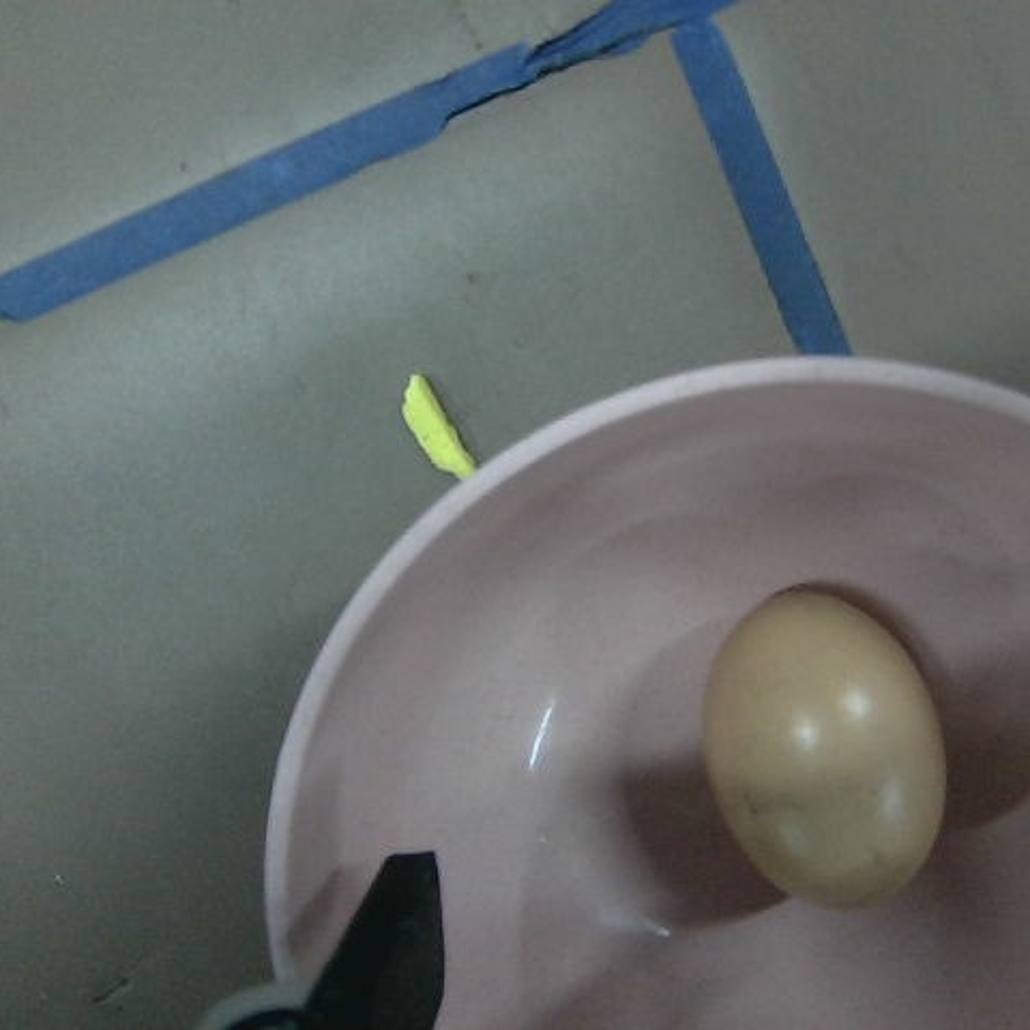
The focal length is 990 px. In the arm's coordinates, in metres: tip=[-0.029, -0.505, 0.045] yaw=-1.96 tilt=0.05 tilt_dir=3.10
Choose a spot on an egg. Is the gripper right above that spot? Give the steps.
Egg: pixel (822, 752)
Spot straight below the gripper: (727, 822)
Offset right in the picture ≈ 0.017 m
Offset up in the picture ≈ 0.014 m
Picture right, in the arm's axes = (cos(yaw), sin(yaw)) = (cos(-1.96), sin(-1.96)) = (-0.379, -0.925)
Picture up, in the arm's axes = (-sin(yaw), cos(yaw)) = (0.925, -0.379)
Move = offset right × picture right + offset up × picture up = 0.017 × (-0.379, -0.925) + 0.014 × (0.925, -0.379) = (0.007, -0.021) m
New position = tip + move = (-0.029, -0.505) + (0.007, -0.021) = (-0.022, -0.526) m
Distance to move = √(0.007² + (-0.021)²) = 0.022 m
Lined up (within 0.02 m)? 0.022 ≥ 0.02, so no
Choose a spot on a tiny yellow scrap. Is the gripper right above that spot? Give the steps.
Tiny yellow scrap: pixel (423, 413)
Spot straight below the gripper: (727, 822)
Offset right in the picture ≈ -0.057 m
Offset up in the picture ≈ 0.073 m
Picture right, in the arm's axes = (cos(yaw), sin(yaw)) = (cos(-1.96), sin(-1.96)) = (-0.379, -0.925)
Picture up, in the arm's axes = (-sin(yaw), cos(yaw)) = (0.925, -0.379)
Move = offset right × picture right + offset up × picture up = -0.057 × (-0.379, -0.925) + 0.073 × (0.925, -0.379) = (0.089, 0.025) m
New position = tip + move = (-0.029, -0.505) + (0.089, 0.025) = (0.060, -0.480) m
Distance to move = √(0.089² + 0.025²) = 0.092 m
Lined up (within 0.02 m)? 0.092 ≥ 0.02, so no
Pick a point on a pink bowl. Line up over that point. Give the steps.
Pink bowl: pixel (494, 717)
Spot straight below the gripper: (727, 822)
Offset right in the picture ≈ -0.043 m
Offset up in the picture ≈ 0.015 m
Picture right, in the arm's axes = (cos(yaw), sin(yaw)) = (cos(-1.96), sin(-1.96)) = (-0.379, -0.925)
Picture up, in the arm's axes = (-sin(yaw), cos(yaw)) = (0.925, -0.379)
Move = offset right × picture right + offset up × picture up = -0.043 × (-0.379, -0.925) + 0.015 × (0.925, -0.379) = (0.030, 0.034) m
New position = tip + move = (-0.029, -0.505) + (0.030, 0.034) = (0.001, -0.471) m
Distance to move = √(0.030² + 0.034²) = 0.045 m
Lined up before the move (within 0.02 m)? 0.045 ≥ 0.02, so no
